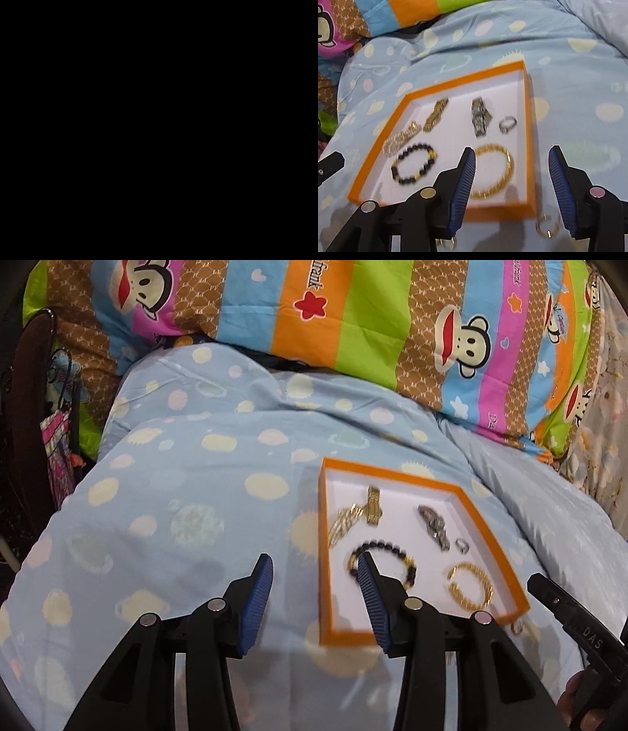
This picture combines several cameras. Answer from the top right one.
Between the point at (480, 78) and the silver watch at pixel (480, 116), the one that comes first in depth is the silver watch at pixel (480, 116).
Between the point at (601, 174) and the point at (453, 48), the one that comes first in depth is the point at (601, 174).
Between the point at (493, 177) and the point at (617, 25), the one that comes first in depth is the point at (493, 177).
